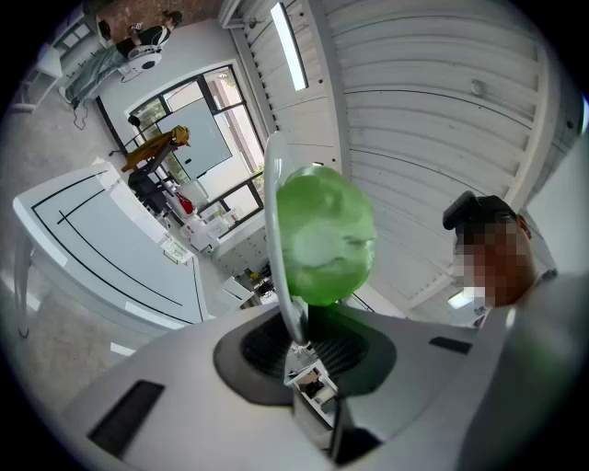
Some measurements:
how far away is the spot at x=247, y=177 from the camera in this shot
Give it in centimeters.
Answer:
322 centimeters
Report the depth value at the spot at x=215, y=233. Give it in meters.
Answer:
2.71 meters
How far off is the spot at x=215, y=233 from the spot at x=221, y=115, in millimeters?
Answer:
2505 millimeters
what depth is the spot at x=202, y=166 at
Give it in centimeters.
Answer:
204 centimeters
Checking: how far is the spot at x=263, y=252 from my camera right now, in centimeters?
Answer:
380 centimeters
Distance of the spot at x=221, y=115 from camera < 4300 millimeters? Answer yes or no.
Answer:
yes
